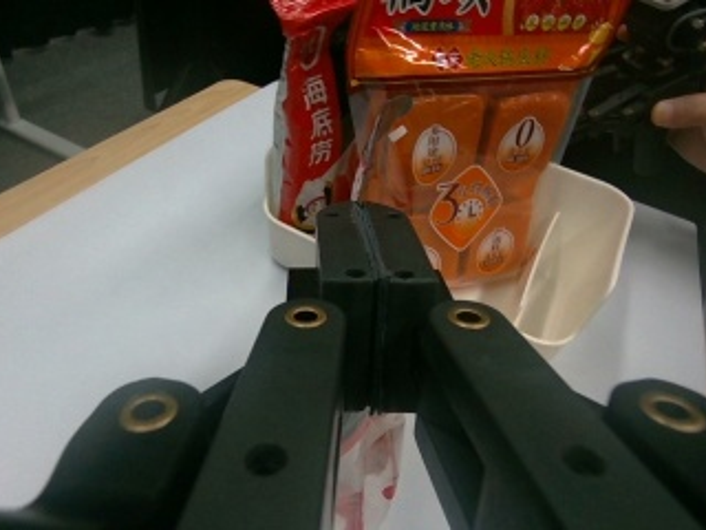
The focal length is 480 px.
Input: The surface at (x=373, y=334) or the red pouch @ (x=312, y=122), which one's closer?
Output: the surface at (x=373, y=334)
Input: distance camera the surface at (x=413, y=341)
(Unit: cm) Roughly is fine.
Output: Estimated at 9 centimetres.
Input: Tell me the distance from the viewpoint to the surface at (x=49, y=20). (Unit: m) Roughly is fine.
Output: Roughly 2.02 metres from the viewpoint.
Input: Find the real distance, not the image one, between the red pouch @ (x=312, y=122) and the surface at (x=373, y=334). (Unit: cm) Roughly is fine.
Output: Roughly 23 centimetres in a straight line.
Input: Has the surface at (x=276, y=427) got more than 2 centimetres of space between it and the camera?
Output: Yes.
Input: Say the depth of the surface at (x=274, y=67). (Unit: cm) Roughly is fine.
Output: Somewhere near 138 centimetres.
